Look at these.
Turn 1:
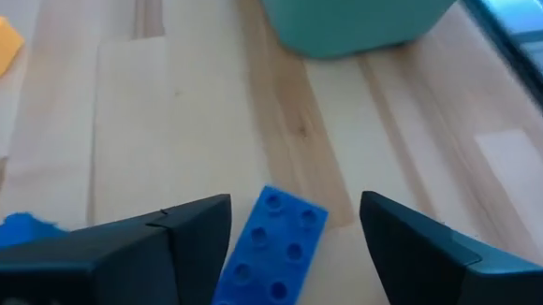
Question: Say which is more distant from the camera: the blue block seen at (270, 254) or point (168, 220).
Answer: The blue block seen at (270, 254)

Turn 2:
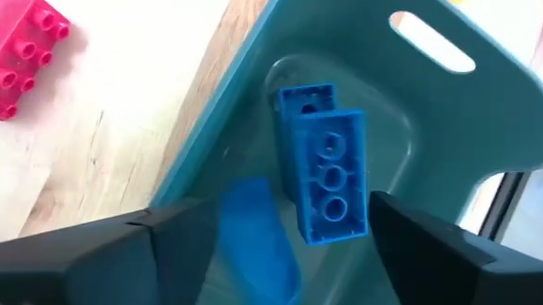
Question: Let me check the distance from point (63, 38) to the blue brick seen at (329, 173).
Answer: 149 mm

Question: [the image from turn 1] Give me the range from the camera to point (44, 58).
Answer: 193 mm

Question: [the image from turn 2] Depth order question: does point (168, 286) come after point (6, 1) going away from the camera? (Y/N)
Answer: N

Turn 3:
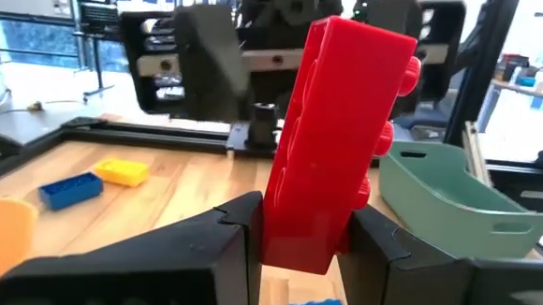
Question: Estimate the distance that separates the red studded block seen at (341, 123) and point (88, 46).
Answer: 4748 mm

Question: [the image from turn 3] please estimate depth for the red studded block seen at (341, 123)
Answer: 78 mm

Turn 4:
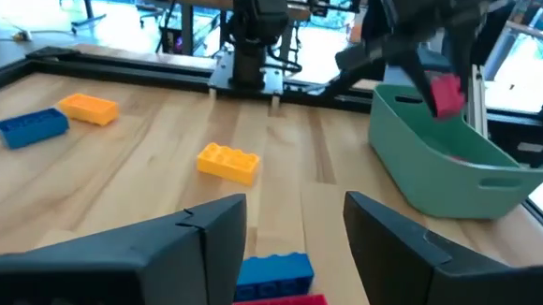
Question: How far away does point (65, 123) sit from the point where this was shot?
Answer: 367 mm

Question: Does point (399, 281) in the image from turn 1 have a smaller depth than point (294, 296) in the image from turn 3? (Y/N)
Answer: Y

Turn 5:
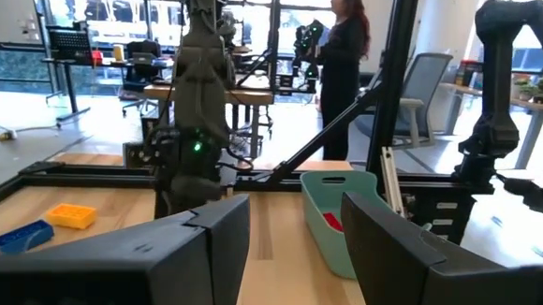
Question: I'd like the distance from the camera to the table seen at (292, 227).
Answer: 525 mm

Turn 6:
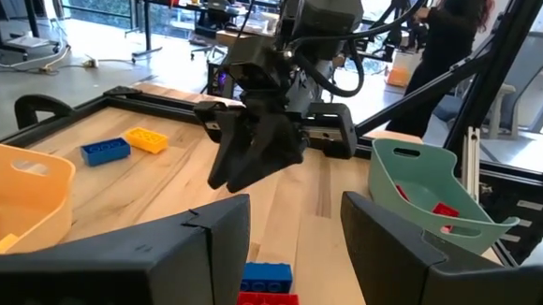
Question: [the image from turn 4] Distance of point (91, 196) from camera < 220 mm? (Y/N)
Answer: N

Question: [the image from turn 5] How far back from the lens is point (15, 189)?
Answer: 578 mm

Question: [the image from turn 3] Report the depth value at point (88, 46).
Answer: 3921 mm

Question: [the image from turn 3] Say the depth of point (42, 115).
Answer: 2933 mm

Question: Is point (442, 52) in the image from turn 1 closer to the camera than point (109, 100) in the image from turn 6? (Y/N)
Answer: Y

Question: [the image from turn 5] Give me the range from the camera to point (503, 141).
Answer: 628 mm

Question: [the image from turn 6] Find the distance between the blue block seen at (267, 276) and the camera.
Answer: 294 mm

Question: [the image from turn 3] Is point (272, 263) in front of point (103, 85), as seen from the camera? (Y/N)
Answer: Y

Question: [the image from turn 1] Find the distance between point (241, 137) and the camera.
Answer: 172 mm

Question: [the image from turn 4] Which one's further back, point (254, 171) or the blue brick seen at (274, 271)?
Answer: Point (254, 171)

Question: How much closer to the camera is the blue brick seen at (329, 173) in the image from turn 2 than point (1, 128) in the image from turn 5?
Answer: 3074 mm

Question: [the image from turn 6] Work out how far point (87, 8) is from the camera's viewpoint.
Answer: 4165 mm

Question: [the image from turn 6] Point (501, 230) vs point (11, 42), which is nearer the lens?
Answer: Point (501, 230)

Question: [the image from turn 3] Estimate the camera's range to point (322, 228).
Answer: 88 mm

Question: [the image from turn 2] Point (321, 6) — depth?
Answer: 146 mm

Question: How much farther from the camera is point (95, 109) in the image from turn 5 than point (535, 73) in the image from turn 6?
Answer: 2074 mm

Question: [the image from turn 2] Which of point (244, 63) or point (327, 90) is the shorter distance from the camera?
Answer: Point (244, 63)

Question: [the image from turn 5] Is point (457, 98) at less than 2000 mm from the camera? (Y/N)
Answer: N

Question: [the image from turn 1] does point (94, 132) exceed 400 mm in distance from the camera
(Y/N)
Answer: N

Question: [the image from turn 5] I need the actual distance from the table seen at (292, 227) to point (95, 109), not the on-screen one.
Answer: 4374 mm

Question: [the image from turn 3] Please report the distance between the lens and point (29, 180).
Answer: 417 mm

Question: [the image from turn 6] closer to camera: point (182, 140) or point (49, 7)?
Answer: Point (182, 140)

